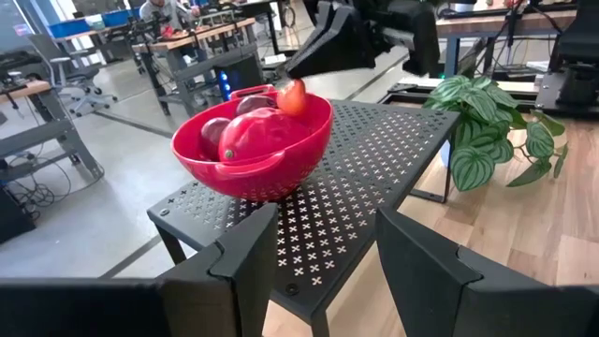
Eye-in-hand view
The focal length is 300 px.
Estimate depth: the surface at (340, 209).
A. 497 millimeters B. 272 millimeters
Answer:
B. 272 millimeters
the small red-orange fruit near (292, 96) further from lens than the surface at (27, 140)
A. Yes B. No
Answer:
B. No
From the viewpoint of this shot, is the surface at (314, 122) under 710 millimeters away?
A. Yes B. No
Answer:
A. Yes
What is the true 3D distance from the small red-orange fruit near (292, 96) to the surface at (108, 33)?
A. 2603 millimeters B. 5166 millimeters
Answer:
B. 5166 millimeters
